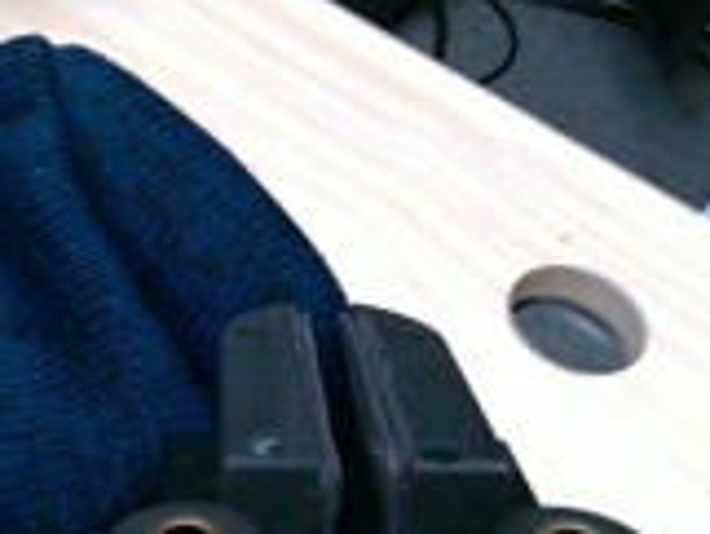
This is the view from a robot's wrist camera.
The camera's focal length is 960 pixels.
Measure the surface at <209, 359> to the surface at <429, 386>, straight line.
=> The estimated distance from the surface at <429, 386> to the surface at <209, 359> is 0.027 m.
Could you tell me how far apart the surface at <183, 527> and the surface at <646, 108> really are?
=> Straight-line distance, the surface at <183, 527> to the surface at <646, 108>: 1.659 m.
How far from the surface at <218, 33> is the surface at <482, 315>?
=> The Euclidean distance from the surface at <482, 315> to the surface at <218, 33> measures 0.183 m.
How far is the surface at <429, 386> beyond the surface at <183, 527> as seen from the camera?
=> From the viewpoint, the surface at <429, 386> is farther than the surface at <183, 527> by approximately 0.021 m.
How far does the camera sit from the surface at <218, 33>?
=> The z-distance from the camera to the surface at <218, 33> is 0.432 m.
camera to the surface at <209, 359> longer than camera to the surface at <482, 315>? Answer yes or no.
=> no
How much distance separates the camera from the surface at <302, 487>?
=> From the lens, the surface at <302, 487> is about 0.073 m away.
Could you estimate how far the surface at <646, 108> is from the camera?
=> Looking through the camera, the surface at <646, 108> is about 1.634 m away.
